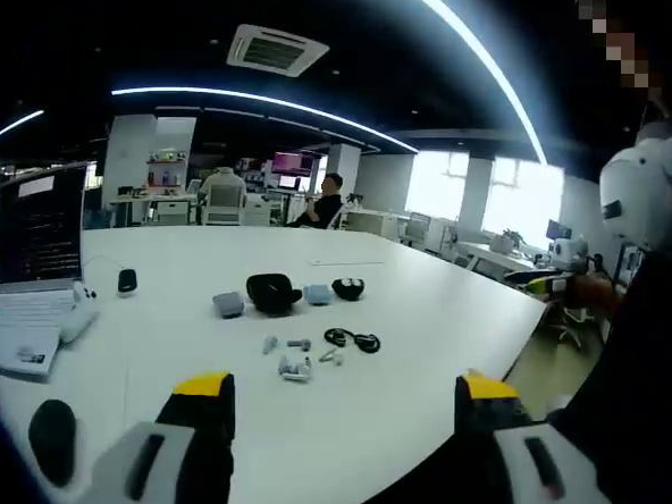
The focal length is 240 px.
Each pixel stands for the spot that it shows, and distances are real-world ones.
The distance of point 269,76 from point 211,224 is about 8 ft.
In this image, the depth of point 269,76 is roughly 9 ft.
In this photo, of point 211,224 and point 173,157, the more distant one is point 173,157.
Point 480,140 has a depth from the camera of 13 ft.
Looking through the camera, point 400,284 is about 2 ft away.
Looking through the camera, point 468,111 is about 10 ft away.
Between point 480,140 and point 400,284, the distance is 16 ft.
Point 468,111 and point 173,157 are 16 ft apart.
